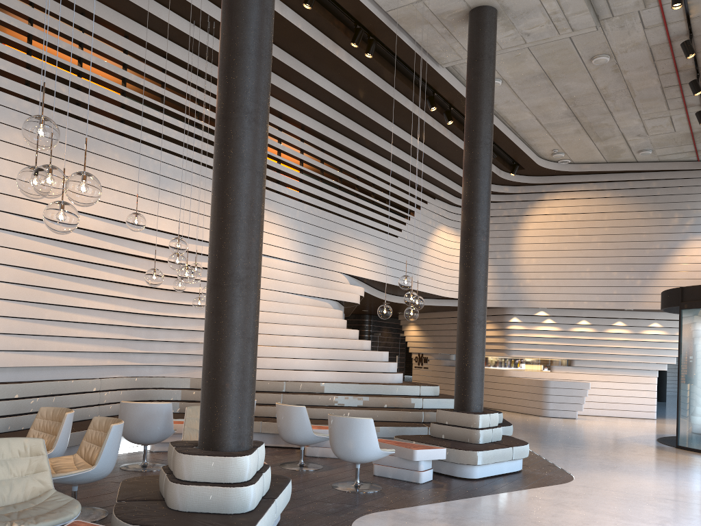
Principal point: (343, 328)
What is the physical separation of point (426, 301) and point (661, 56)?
792 centimetres

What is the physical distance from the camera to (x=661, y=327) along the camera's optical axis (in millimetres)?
15024

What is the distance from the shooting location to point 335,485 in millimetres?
6336

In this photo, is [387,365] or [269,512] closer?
[269,512]

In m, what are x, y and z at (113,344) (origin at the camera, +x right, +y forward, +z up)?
(-3.07, 8.07, -0.22)

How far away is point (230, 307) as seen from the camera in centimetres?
408

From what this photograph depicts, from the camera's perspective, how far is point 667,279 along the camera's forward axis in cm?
1408

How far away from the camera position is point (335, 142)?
437 inches

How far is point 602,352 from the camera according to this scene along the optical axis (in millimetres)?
15544

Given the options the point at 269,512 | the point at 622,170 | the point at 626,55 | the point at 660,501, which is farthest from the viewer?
the point at 622,170

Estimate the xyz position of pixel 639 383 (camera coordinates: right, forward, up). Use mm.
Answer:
(7657, 15636, -1438)

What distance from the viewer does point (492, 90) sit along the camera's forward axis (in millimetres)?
7907

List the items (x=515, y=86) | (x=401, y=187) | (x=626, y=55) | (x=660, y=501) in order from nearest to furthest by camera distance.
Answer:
(x=660, y=501) < (x=626, y=55) < (x=515, y=86) < (x=401, y=187)

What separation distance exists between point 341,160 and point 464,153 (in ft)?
13.0

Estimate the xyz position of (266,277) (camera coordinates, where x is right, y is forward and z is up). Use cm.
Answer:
(-123, 963, 82)

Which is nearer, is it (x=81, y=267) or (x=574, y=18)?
(x=81, y=267)

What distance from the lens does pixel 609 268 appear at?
1454 centimetres

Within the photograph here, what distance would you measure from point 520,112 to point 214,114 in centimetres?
611

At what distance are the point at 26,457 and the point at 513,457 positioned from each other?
5.41m

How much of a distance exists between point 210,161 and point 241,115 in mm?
4711

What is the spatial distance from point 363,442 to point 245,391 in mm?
2240

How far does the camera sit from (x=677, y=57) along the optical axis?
9264mm

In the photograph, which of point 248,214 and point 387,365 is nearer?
point 248,214
